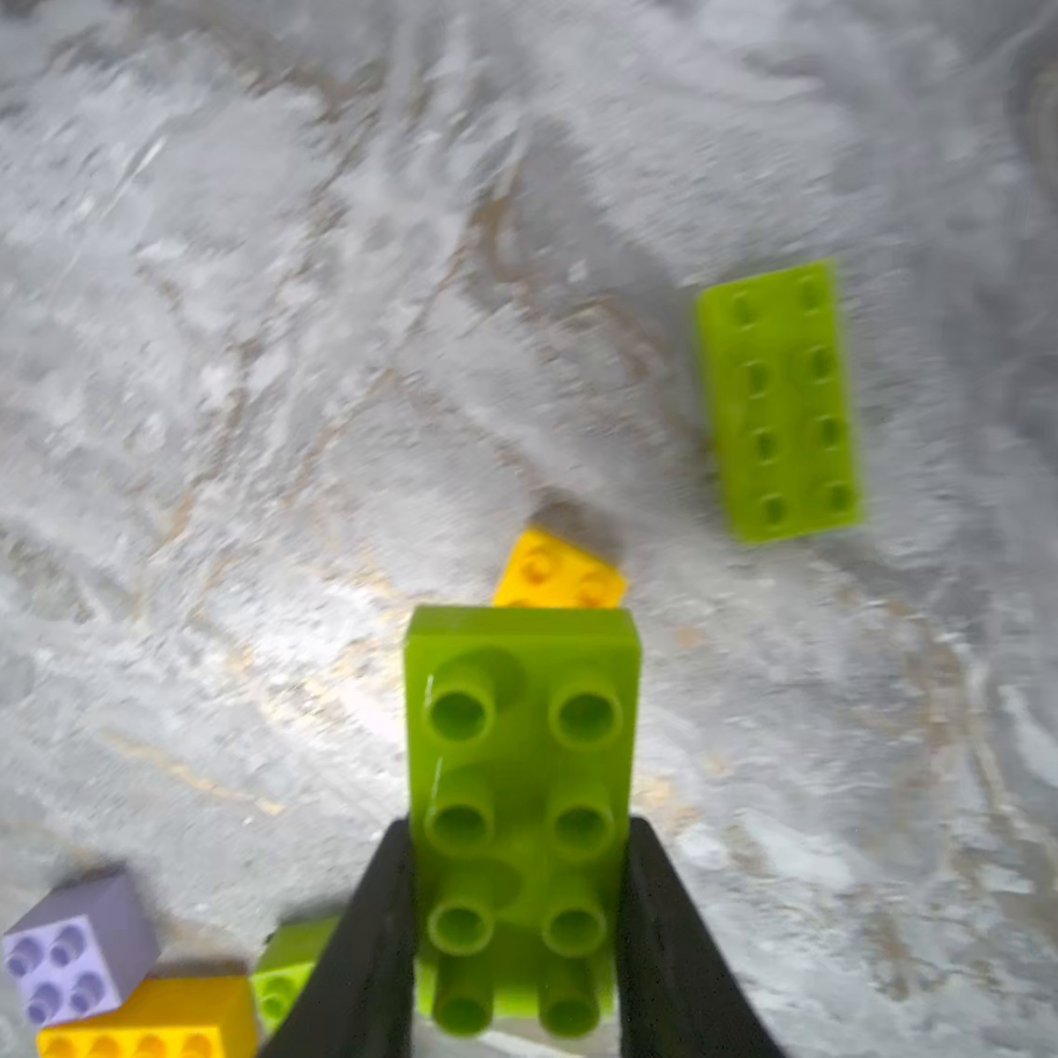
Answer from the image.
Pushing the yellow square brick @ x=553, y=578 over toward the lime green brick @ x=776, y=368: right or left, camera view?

right

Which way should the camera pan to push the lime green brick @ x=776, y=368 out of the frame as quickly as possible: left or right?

left

